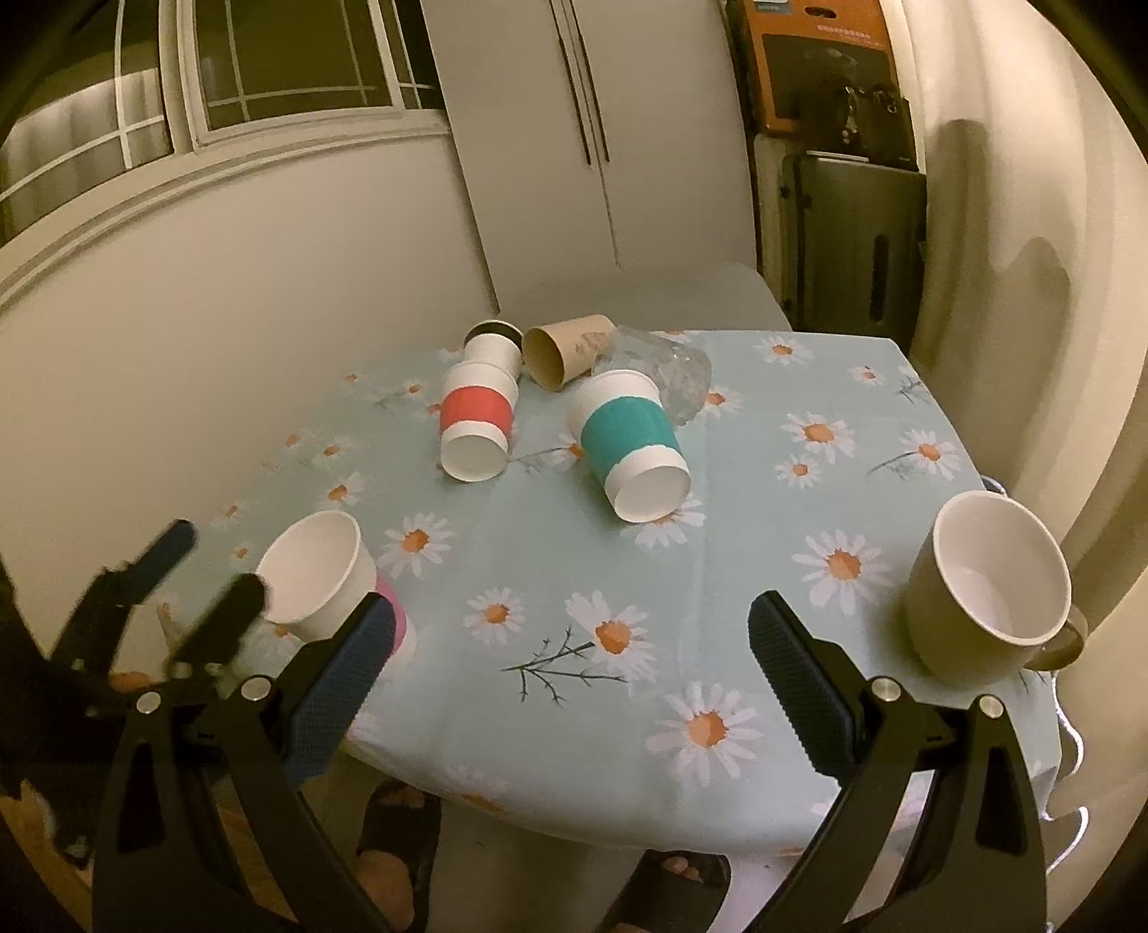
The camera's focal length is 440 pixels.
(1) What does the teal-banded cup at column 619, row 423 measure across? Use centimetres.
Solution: About 6.0 cm across.
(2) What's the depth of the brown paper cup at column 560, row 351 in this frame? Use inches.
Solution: Depth: 16.1 in.
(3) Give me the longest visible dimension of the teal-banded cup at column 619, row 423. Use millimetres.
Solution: It's about 108 mm long.
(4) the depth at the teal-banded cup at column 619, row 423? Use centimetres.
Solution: Roughly 28.3 cm from the viewpoint.
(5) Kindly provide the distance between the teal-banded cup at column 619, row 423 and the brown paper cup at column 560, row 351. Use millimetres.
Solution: 157 mm
